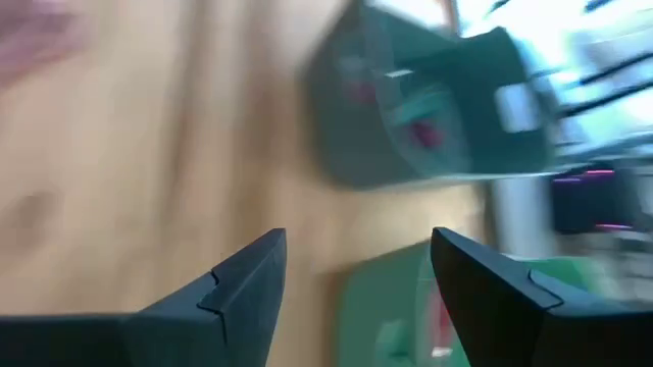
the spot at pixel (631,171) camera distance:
2.147 m
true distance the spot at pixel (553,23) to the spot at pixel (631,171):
1.658 m
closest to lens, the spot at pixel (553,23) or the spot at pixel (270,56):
the spot at pixel (270,56)
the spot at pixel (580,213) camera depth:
2.289 m
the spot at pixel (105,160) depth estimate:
0.218 m
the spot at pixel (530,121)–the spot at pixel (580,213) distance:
2.429 m
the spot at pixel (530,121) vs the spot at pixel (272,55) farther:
the spot at pixel (530,121)
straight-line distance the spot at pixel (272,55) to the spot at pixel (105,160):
0.178 m
